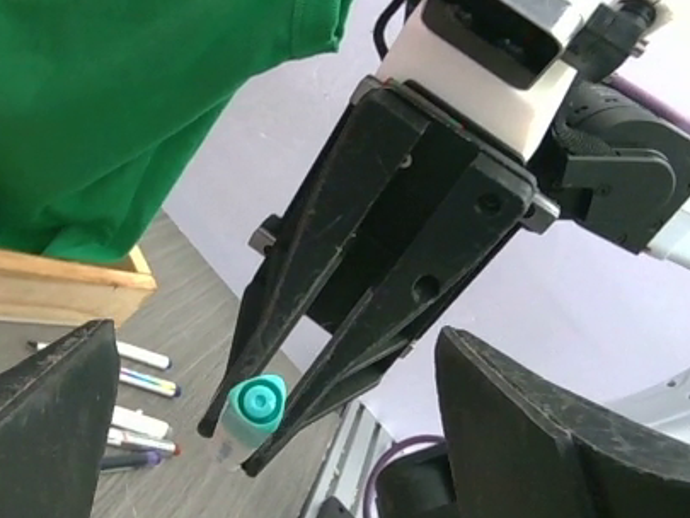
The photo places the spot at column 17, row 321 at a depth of 44.0 cm.
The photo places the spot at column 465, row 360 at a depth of 12.6 cm.
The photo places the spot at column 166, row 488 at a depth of 45.4 cm.
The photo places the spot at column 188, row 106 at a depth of 38.1 cm.
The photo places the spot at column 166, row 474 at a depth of 46.3 cm.
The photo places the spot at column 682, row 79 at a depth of 67.7 cm.
